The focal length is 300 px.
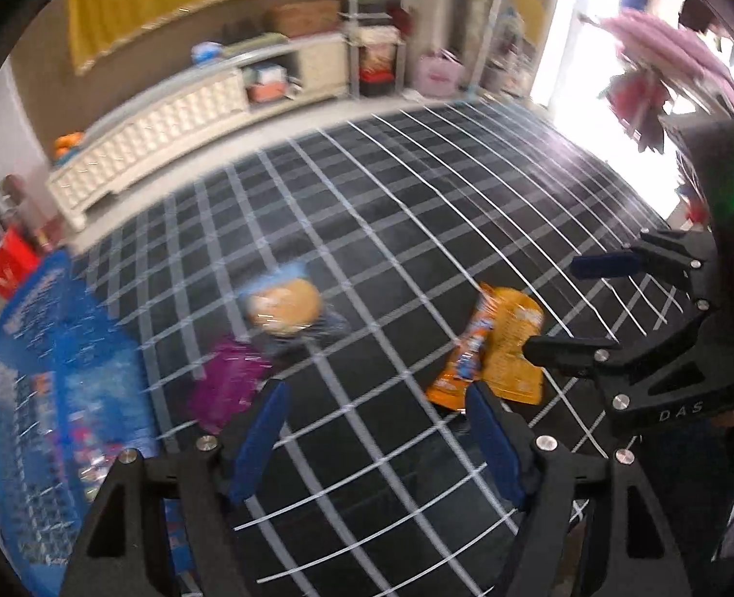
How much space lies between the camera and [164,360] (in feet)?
0.724

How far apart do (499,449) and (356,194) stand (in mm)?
302

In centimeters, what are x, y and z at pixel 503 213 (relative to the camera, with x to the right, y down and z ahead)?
(15.6, -9.9, 30.8)

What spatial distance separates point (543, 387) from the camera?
8.09 inches

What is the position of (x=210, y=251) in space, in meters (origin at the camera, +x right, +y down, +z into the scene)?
(-0.168, -0.051, 0.284)

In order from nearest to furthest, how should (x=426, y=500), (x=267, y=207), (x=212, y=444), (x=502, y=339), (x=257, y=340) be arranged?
(x=212, y=444), (x=426, y=500), (x=502, y=339), (x=257, y=340), (x=267, y=207)

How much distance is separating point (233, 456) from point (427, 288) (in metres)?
0.216

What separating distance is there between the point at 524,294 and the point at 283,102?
5.074 feet

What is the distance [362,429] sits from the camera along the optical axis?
196 mm

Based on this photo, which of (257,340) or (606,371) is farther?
(257,340)

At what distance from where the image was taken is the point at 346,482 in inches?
6.92

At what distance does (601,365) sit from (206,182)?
1.499 feet

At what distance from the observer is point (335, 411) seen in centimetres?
20.3

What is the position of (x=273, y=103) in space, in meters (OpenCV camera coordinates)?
(-0.486, -1.008, 1.239)

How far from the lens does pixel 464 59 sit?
4.314ft

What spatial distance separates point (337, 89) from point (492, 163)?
1.432 meters

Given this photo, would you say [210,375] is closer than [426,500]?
No

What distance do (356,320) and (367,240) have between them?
3.44 inches

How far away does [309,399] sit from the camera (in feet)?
0.682

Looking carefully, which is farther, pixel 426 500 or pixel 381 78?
pixel 381 78

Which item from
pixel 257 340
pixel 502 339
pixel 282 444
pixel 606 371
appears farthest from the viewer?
pixel 257 340

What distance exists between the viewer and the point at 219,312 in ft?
0.806

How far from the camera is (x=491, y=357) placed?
20.5cm
